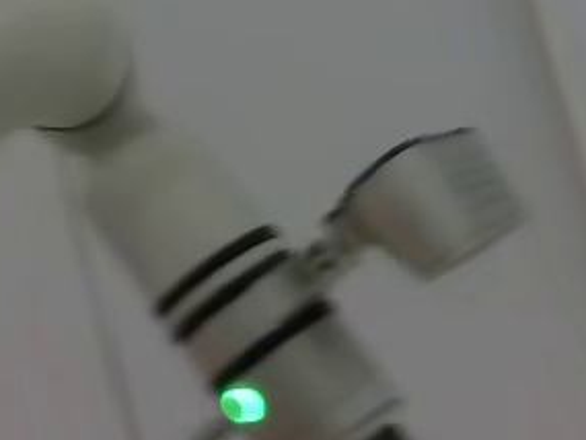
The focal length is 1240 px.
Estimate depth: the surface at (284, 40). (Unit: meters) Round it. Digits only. 0.86
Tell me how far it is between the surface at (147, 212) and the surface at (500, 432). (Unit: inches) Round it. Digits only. 19
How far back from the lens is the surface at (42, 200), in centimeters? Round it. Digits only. 81
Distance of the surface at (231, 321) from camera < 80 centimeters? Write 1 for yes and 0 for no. 1
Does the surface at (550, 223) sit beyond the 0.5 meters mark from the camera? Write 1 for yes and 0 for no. 1
